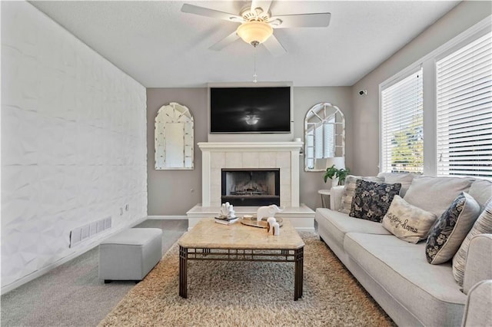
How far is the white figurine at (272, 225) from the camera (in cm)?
231.4
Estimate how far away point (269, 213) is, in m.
2.61
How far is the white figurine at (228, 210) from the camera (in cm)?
277.5
